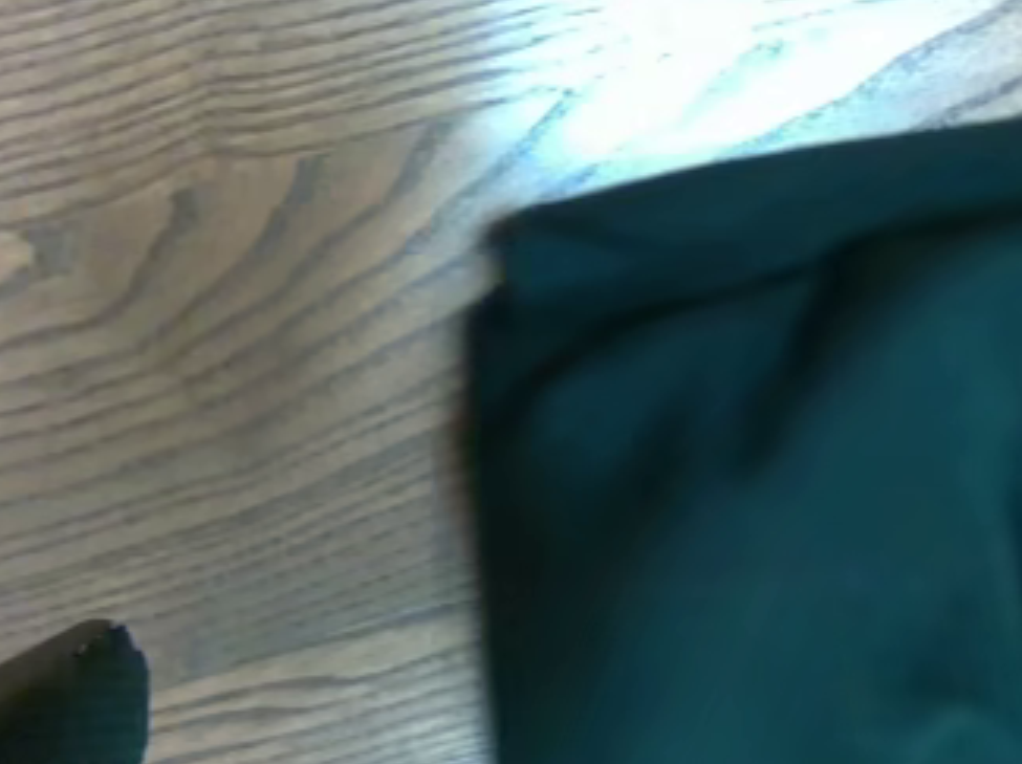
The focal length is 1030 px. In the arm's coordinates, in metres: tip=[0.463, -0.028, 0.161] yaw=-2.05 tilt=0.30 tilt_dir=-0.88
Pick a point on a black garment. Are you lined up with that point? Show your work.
Black garment: at (970, 410)
Spot straight below the gripper: (554, 347)
Gap right in the picture ≈ 0.092 m
Gap up in the picture ≈ -0.010 m
Picture right, in the arm's axes = (cos(yaw), sin(yaw)) = (cos(-2.05), sin(-2.05)) = (-0.461, -0.887)
Picture up, in the arm's axes = (-sin(yaw), cos(yaw)) = (0.887, -0.461)
Move = gap right × picture right + gap up × picture up = 0.092 × (-0.461, -0.887) + (-0.010) × (0.887, -0.461) = (-0.051, -0.077) m
New position = tip + move = (0.463, -0.028) + (-0.051, -0.077) = (0.412, -0.105) m
Distance to move = √((-0.051)² + (-0.077)²) = 0.092 m
Lined up (within 0.02 m)? 0.092 ≥ 0.02, so no
